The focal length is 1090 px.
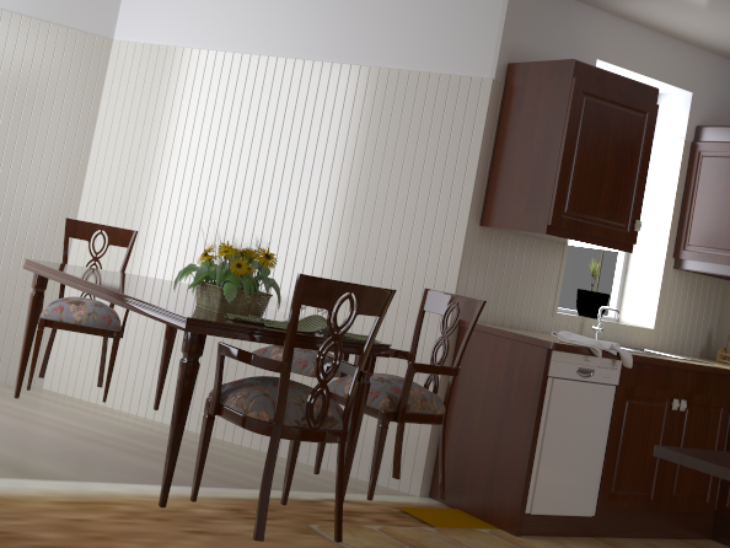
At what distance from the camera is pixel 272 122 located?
548 centimetres

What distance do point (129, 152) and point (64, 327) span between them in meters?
1.44

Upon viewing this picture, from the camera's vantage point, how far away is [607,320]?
5995mm

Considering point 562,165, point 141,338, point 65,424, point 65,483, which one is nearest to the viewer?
point 65,483

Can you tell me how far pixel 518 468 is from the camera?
4.67 metres

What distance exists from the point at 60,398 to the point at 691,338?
11.1 feet

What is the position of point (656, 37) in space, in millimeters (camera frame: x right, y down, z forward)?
(1520, -1232, 5635)

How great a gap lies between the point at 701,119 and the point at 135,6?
10.3 ft

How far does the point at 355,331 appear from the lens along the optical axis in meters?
5.24

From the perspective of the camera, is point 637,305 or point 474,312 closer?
point 474,312

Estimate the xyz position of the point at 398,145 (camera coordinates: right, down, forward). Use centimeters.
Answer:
(16, -62, 520)

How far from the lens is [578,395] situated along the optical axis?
15.5 feet

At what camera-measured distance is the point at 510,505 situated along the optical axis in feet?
15.3

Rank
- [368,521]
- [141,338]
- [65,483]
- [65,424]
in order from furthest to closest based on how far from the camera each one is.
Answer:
[141,338], [65,424], [368,521], [65,483]

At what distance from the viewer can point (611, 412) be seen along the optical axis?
16.0 feet

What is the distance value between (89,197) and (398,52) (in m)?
1.92

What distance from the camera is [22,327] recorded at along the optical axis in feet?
19.1

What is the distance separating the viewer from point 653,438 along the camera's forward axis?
5044mm

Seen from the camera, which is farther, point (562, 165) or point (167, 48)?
point (167, 48)

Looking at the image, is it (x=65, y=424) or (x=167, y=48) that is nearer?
(x=65, y=424)

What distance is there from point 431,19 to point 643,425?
212 cm

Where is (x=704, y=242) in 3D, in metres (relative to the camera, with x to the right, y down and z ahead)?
(1.76, -0.17, 5.72)

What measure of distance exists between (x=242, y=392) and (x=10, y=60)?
316cm
